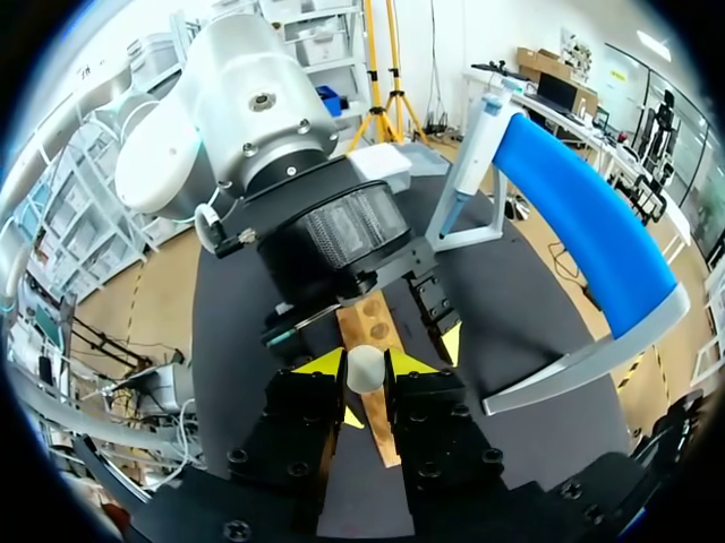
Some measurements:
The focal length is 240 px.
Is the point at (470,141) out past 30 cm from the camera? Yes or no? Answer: no
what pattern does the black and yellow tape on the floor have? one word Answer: striped
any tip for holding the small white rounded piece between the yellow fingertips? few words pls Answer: light, steady grip, don't squeeze hard
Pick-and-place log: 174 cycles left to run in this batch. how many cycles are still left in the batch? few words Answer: 174 cycles left
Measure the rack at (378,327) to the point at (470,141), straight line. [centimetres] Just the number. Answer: 22.9
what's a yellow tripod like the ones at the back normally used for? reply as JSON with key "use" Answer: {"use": "holding equipment steady at a set height"}
